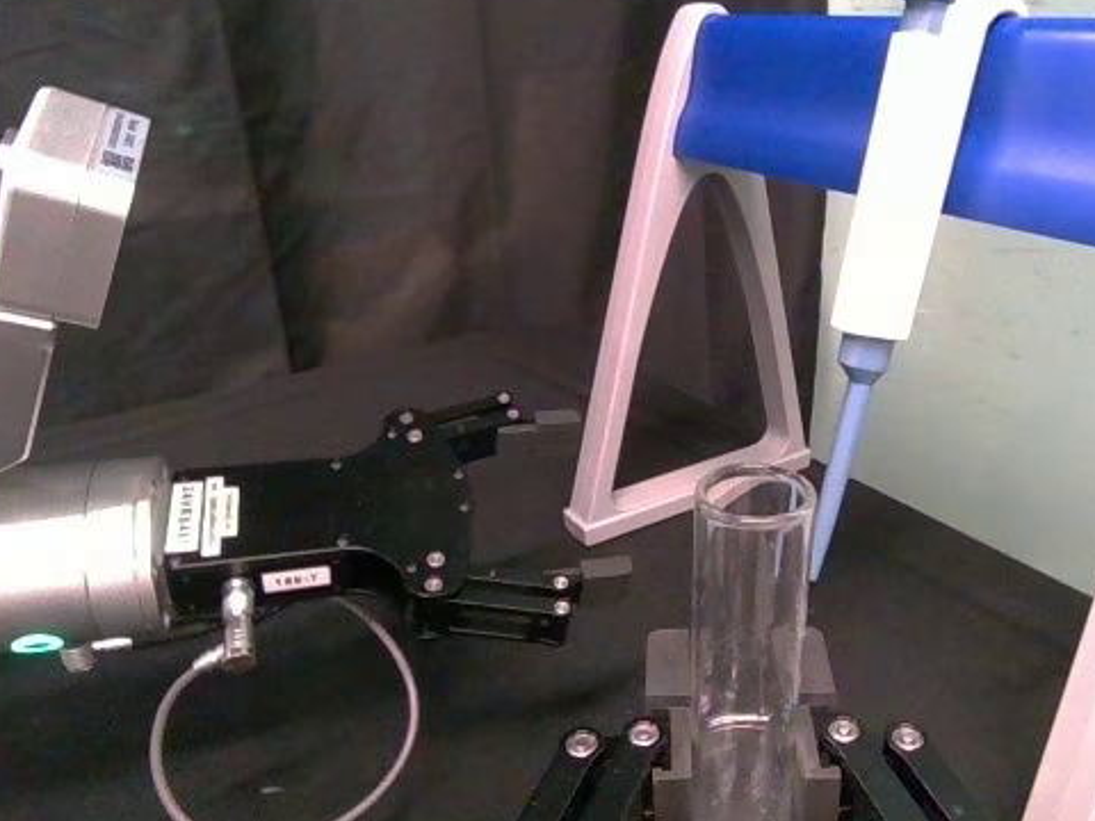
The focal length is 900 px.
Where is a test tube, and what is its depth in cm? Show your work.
Pixel: (751, 646)
Opposite edges: (691, 650), (798, 655)
Apparent size = sqrt((798 - 691)^2 + (655 - 650)^2) = 107 px
Physical size: about 1.6 cm
Depth = focal length * physical size / apparent size = 900 * 1.6 / 107 = 13.5 cm
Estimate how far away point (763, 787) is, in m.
0.14
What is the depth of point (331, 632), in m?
0.43
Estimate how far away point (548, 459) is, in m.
0.58
